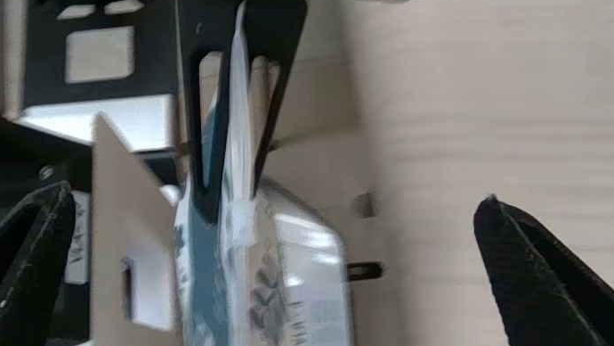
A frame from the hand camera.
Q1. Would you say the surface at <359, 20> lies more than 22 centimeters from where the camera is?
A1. yes

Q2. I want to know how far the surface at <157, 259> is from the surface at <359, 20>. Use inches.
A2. Roughly 9.2 inches in a straight line.

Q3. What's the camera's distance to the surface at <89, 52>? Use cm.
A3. The camera is 57.6 centimeters from the surface at <89, 52>.

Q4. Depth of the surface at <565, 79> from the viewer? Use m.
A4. It's roughly 0.351 meters from the lens.

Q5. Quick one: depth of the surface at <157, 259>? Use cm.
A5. Its depth is about 44.8 centimeters.

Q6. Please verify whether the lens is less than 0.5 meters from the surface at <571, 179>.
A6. yes

